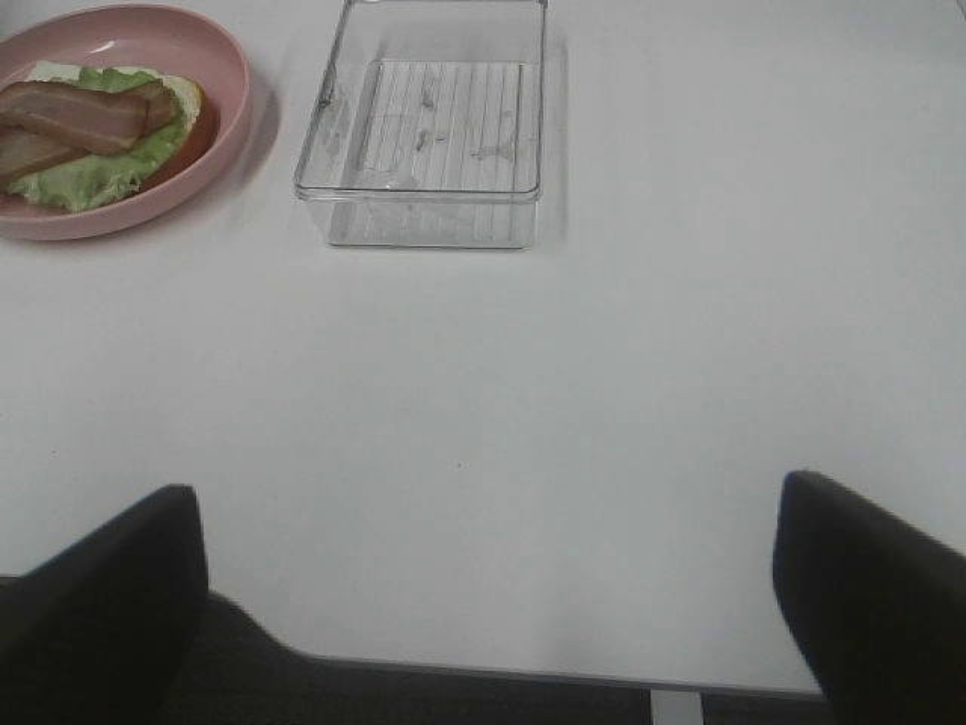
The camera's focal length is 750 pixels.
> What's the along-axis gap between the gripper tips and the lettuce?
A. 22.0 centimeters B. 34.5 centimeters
B.
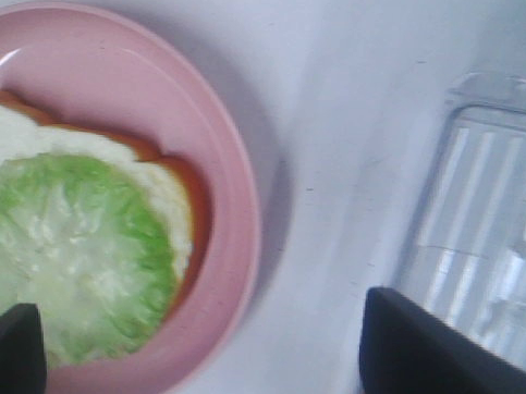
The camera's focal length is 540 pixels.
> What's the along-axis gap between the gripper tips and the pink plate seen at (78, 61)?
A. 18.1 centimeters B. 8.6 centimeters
A.
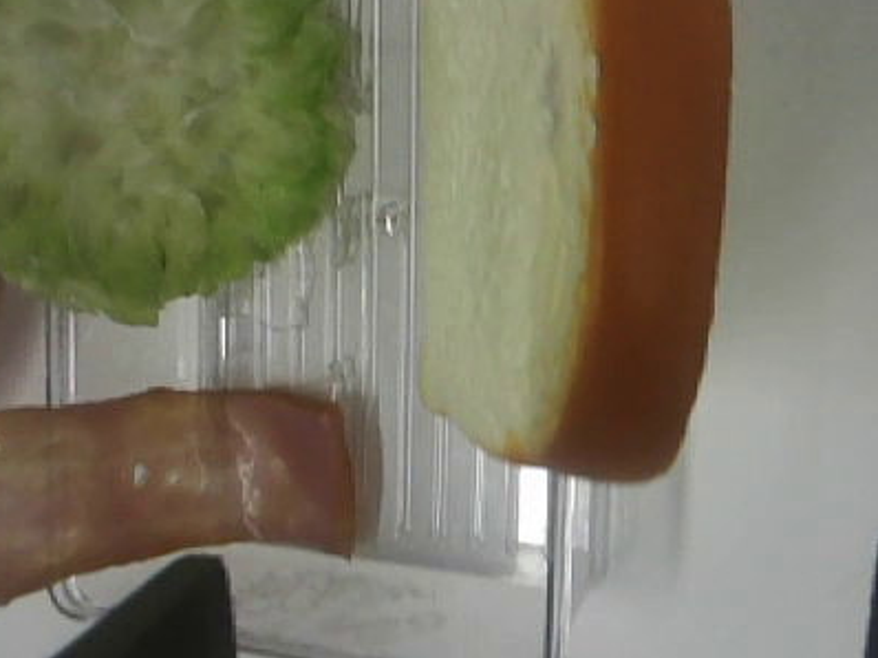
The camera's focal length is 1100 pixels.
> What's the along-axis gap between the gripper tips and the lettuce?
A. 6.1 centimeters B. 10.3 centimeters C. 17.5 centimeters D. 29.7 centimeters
C.
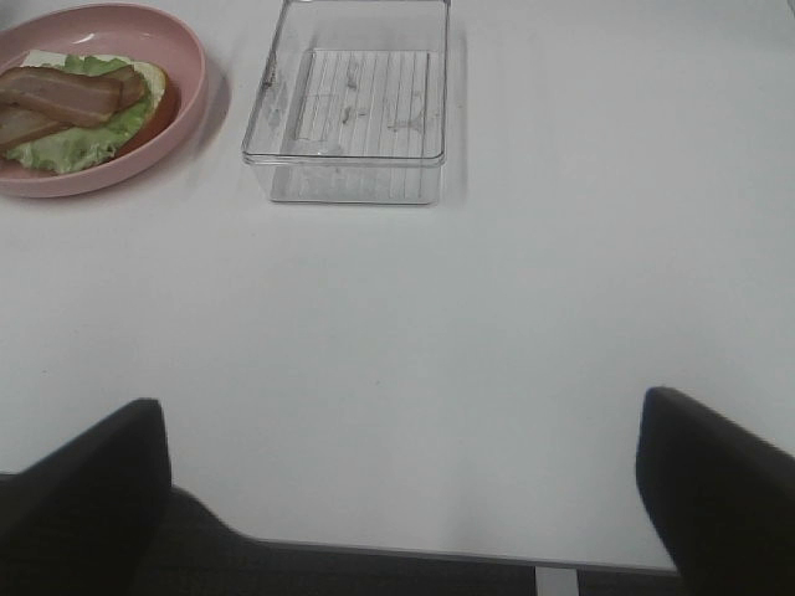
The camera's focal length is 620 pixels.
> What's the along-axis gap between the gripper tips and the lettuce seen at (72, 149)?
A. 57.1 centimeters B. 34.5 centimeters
B.
